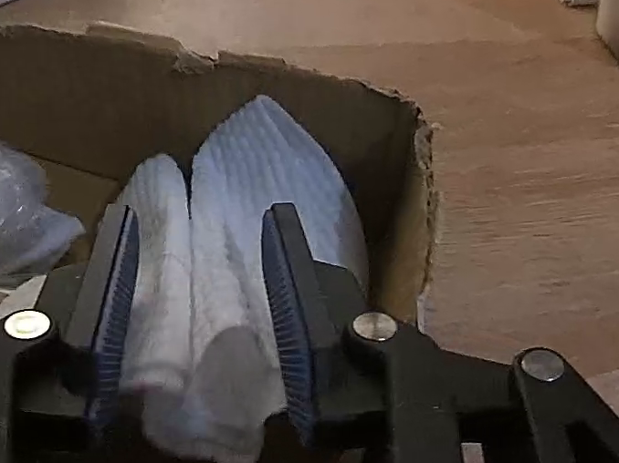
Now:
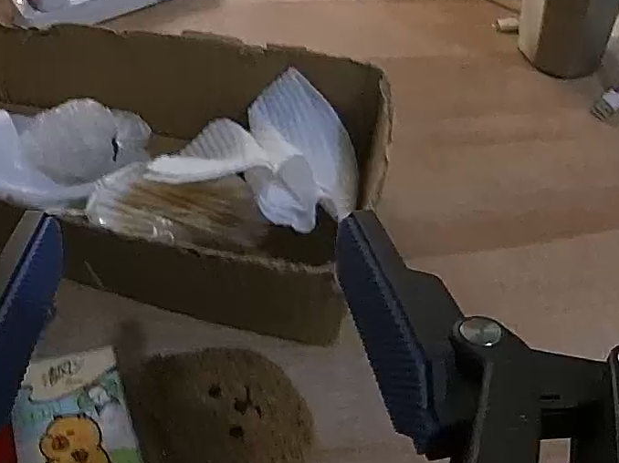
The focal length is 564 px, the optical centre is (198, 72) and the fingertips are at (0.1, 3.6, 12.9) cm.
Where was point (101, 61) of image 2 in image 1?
out of view
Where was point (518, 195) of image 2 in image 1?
[605, 282]
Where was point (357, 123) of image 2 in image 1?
[370, 183]
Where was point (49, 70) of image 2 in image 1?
out of view
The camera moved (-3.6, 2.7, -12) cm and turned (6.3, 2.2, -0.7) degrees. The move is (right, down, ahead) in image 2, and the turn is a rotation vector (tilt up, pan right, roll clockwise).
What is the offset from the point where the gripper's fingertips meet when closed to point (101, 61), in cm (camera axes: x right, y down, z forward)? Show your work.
Same point in image 1: out of view, so can't triangulate
Depth ~ 33.0 cm
Right of the camera = (x - centre x) * depth / focal length = (101 - 198) * 33.0 / 564 = -5.7 cm
Down from the camera = (y - centre y) * depth / focal length = (61 - 72) * 33.0 / 564 = -0.6 cm
Offset = (right, down, depth) - fingertips = (-5.7, -0.6, 33.0) - (0.1, 3.6, 12.9) = (-5.8, -4.2, 20.1) cm
Between the fingers? no
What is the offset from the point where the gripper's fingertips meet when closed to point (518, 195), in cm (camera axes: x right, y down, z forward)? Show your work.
Same point in image 1: (605, 282)
Lens distortion: too large to triangulate
Depth ~ 27.3 cm
Right of the camera ~ 17.9 cm
Down from the camera ~ 6.9 cm
Offset = (right, down, depth) - fingertips = (17.9, 6.9, 27.3) - (0.1, 3.6, 12.9) = (17.8, 3.3, 14.4) cm
Between the fingers? no
